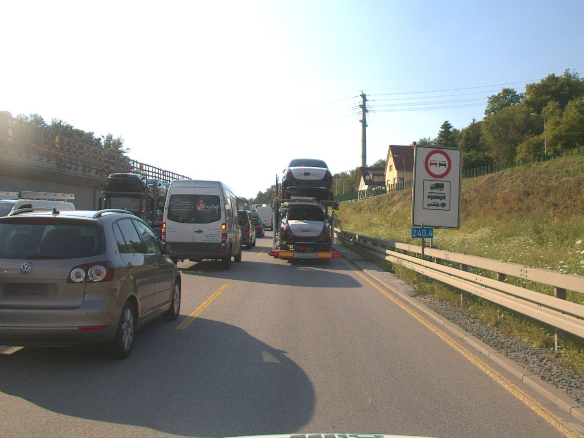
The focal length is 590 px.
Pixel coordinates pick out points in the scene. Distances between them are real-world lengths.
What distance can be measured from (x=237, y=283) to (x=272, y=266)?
19.5 ft

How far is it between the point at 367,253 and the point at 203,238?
431 inches

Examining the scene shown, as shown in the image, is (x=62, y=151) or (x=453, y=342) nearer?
(x=453, y=342)

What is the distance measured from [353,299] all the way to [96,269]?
6892 millimetres

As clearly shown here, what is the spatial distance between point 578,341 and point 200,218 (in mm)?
12070

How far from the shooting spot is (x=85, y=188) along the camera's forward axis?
153ft

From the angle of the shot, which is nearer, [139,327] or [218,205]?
[139,327]

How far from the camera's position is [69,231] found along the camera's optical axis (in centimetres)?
568

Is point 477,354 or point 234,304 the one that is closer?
point 477,354

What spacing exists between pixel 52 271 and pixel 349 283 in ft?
33.2

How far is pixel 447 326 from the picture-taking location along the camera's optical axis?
8.63m

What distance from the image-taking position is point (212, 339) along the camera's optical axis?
24.9 feet

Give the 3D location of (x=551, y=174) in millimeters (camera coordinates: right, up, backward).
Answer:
(19158, 3154, -43037)

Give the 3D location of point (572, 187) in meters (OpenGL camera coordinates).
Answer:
(17.22, 1.82, -35.76)

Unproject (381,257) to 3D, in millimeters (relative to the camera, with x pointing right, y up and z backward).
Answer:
(2951, -1226, -19389)

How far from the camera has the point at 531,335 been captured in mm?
7763

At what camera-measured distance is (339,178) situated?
2058 cm

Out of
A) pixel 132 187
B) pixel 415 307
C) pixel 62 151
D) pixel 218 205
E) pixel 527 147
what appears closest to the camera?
pixel 415 307

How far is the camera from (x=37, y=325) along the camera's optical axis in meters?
5.33

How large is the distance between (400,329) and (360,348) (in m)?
1.46

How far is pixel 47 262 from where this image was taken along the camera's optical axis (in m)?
5.46

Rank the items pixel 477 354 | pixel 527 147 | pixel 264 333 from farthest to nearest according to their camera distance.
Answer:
pixel 527 147, pixel 264 333, pixel 477 354

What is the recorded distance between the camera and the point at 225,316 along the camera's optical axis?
9.51 meters
